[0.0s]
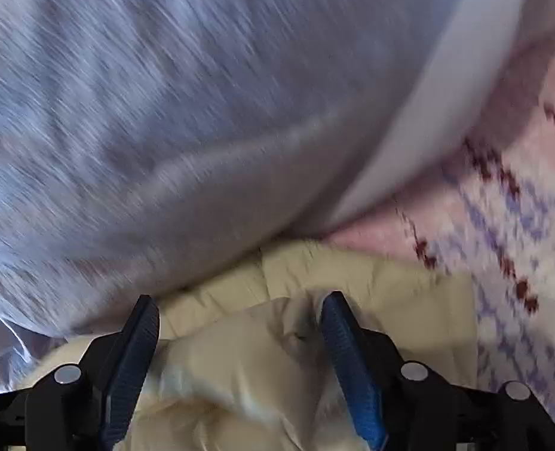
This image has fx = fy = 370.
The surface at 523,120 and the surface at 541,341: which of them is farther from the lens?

The more distant is the surface at 523,120.

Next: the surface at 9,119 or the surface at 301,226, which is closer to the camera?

Closer: the surface at 9,119

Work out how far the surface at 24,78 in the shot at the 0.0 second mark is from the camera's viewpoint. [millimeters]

Roughly 114 millimeters from the viewpoint.

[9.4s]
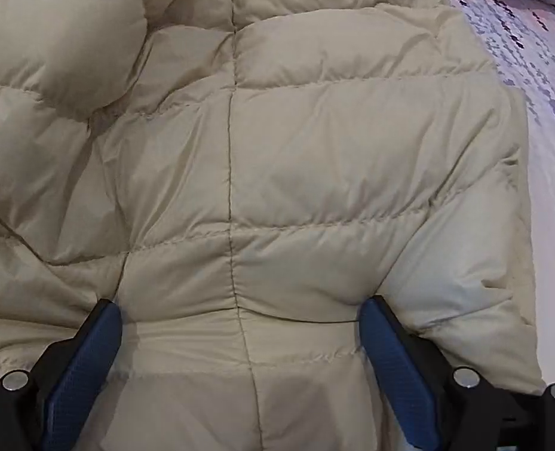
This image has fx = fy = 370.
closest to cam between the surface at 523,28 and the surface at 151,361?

The surface at 151,361 sits closer.

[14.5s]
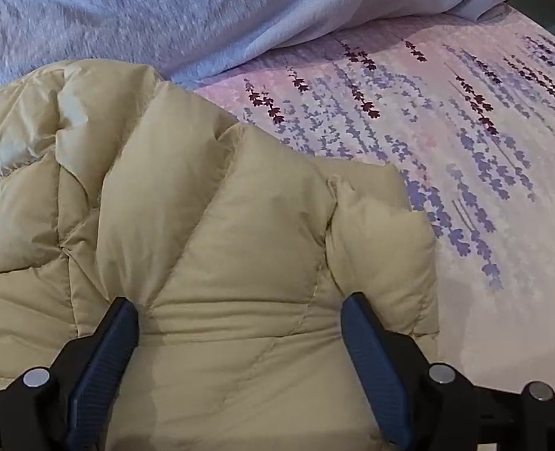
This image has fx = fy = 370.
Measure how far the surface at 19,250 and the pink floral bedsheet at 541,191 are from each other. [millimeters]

About 274 millimeters apart.

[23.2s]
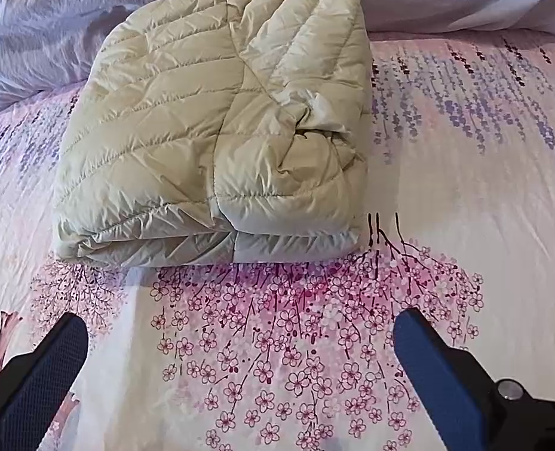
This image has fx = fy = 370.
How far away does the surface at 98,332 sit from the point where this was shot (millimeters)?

Looks like 278 millimeters.

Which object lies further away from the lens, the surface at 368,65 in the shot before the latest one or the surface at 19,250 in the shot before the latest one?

Probably the surface at 368,65 in the shot before the latest one.

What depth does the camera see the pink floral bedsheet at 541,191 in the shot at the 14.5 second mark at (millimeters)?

Roughly 191 millimeters.

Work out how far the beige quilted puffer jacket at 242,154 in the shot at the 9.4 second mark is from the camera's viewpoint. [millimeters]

Estimated at 115 millimeters.

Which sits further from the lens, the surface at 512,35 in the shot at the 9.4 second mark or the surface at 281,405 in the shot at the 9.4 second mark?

I think the surface at 512,35 in the shot at the 9.4 second mark.

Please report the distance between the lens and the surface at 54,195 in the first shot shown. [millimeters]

Looks like 155 millimeters.

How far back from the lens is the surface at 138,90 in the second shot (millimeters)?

Somewhere near 127 millimeters.

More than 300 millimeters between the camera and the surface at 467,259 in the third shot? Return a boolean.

false

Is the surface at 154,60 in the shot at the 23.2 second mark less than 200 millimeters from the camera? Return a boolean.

false

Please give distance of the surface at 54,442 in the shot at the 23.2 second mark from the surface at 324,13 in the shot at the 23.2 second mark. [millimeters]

I'd say 439 millimeters.

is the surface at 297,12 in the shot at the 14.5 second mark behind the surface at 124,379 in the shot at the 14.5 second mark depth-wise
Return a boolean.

true

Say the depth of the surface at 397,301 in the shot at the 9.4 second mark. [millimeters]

Around 108 millimeters.

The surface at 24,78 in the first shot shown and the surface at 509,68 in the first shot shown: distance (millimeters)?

Somewhere around 274 millimeters.

